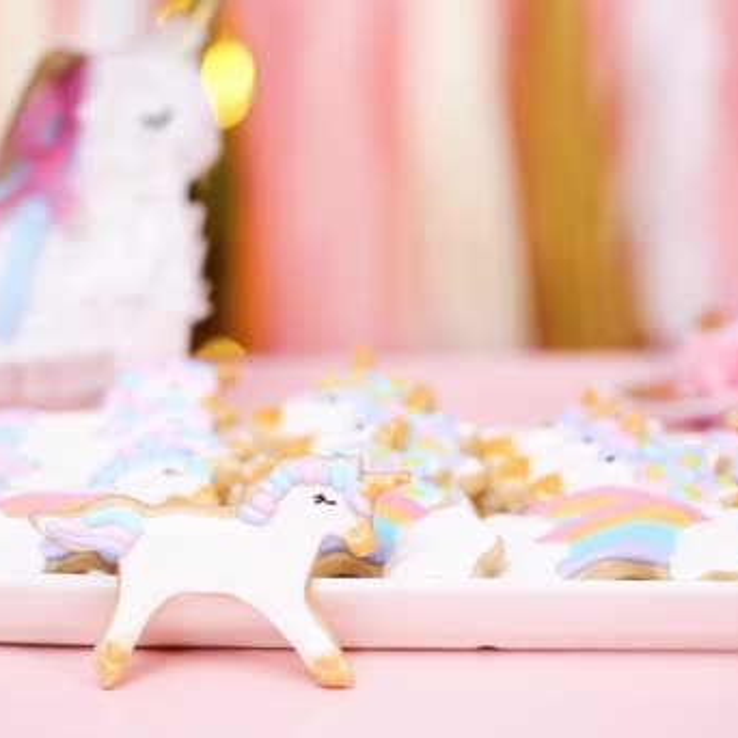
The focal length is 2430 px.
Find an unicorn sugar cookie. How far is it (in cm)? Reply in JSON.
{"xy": [229, 553], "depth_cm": 74.7}
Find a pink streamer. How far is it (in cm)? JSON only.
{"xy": [33, 162], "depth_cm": 101.6}
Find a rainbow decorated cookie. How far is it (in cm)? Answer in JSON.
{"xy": [652, 538], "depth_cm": 77.4}
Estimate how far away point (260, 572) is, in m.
0.745
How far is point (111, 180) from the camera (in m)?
1.011
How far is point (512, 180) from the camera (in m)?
1.274
